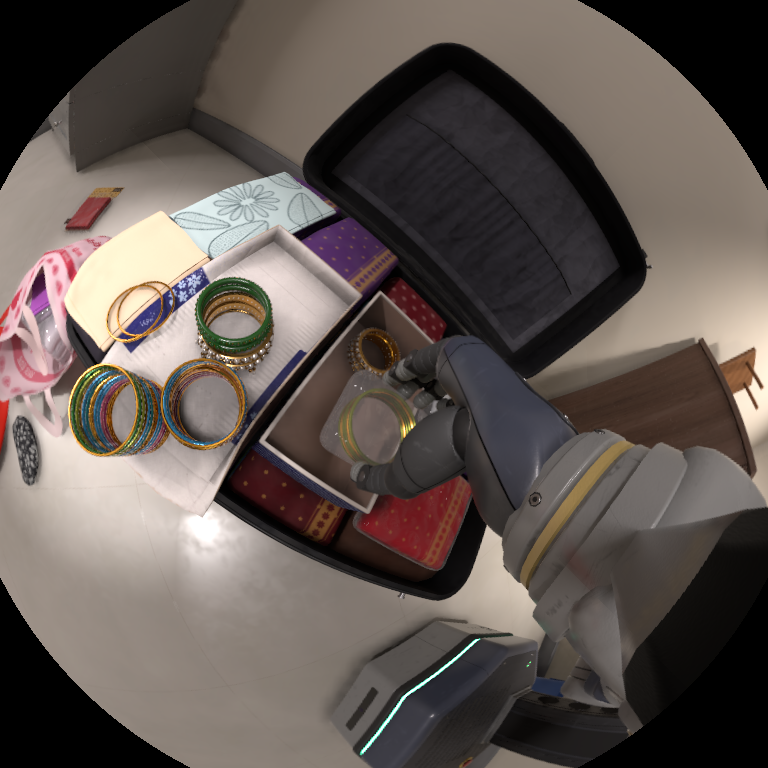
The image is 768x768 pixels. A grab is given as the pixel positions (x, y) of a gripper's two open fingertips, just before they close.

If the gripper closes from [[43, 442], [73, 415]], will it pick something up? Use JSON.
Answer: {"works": false, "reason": "slips"}

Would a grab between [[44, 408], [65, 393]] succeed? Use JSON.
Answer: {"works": true}

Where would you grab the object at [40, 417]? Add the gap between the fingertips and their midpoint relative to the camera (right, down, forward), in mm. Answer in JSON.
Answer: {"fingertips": [[30, 418], [61, 392]], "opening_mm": 90, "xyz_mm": [-538, 34, 144]}

